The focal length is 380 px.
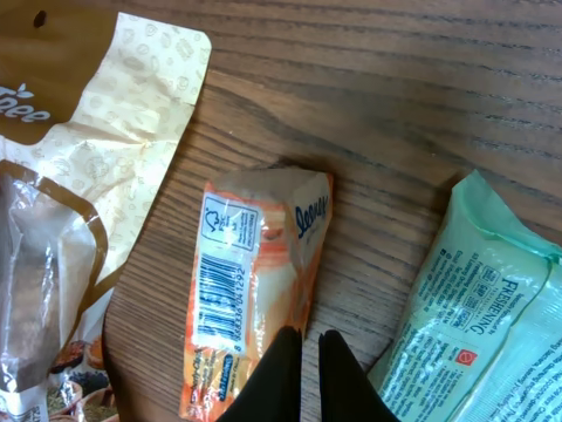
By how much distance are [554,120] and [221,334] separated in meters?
0.118

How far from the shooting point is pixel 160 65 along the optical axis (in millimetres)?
152

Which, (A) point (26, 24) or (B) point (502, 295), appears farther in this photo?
(A) point (26, 24)

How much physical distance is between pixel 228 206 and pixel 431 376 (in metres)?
0.082

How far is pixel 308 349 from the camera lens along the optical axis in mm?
157

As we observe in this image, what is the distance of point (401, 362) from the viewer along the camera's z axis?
0.380 feet

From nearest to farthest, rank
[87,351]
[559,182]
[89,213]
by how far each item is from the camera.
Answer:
[559,182]
[89,213]
[87,351]

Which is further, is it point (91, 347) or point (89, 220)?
point (91, 347)

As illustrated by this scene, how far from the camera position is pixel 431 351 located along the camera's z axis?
0.112m

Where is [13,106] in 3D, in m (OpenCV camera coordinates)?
(-0.103, -0.040, 0.155)

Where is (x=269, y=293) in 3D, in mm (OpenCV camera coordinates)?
(-3, 21, 99)

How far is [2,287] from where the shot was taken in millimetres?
162

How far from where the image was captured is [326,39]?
5.12 inches

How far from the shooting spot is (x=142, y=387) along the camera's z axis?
19.6 cm

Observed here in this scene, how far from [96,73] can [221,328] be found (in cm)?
11.5

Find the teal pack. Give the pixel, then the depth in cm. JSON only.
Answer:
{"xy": [516, 317], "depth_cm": 9.9}

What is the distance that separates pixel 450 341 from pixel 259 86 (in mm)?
109

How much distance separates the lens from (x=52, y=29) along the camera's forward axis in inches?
6.49
